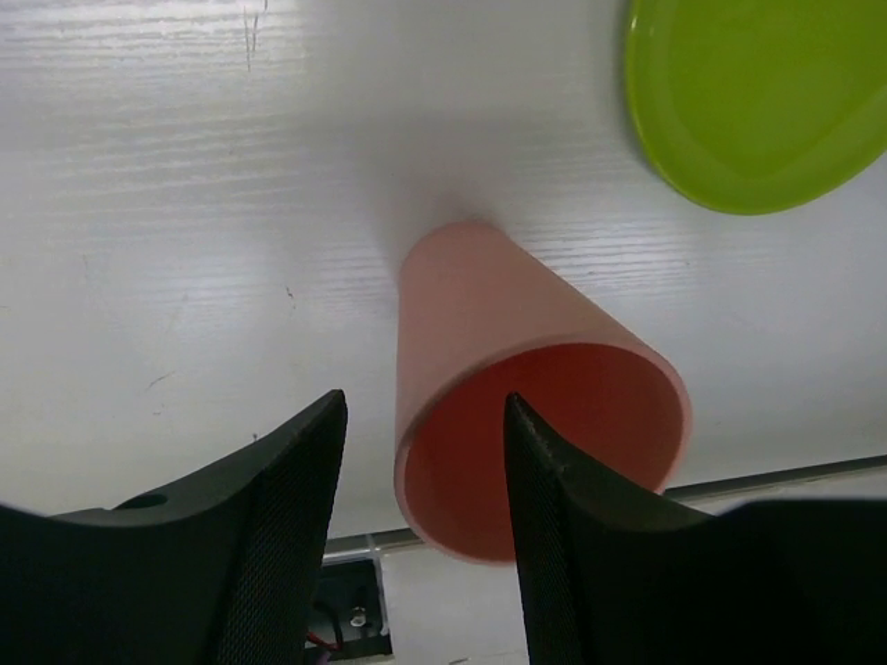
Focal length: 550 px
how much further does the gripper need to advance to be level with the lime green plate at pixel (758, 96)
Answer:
around 14.5 cm
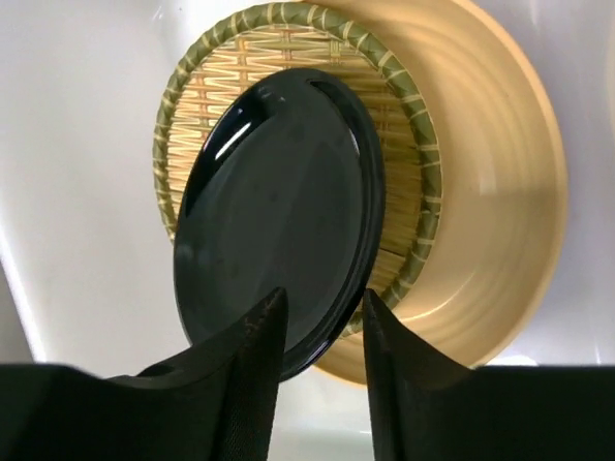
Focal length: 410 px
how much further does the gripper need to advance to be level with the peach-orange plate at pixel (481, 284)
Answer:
around 2.3 cm
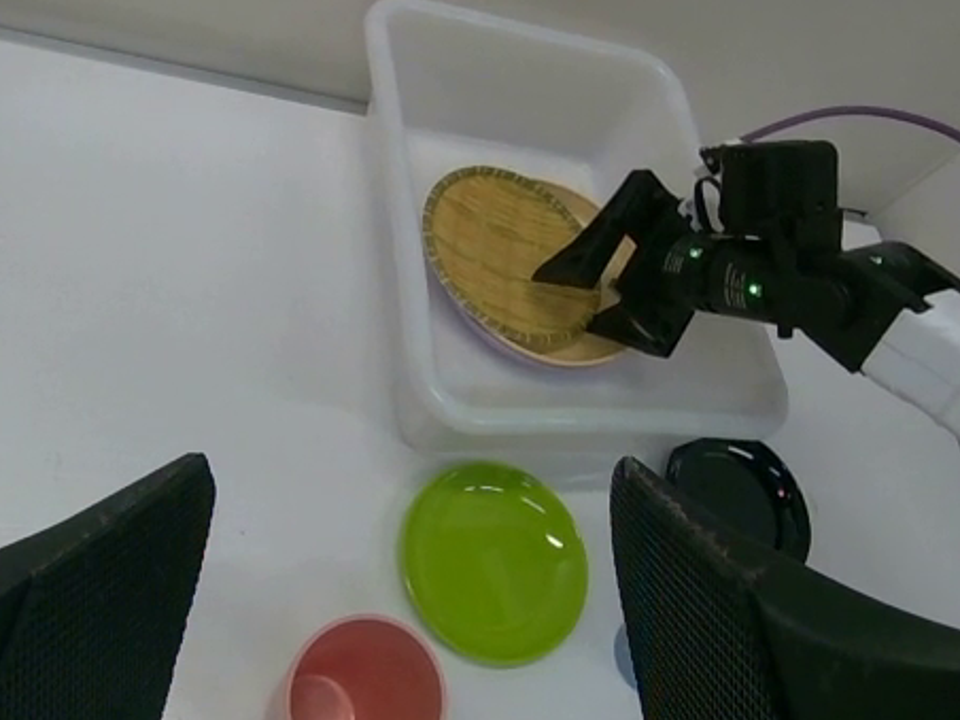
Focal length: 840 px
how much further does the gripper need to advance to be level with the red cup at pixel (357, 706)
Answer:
around 8.5 cm
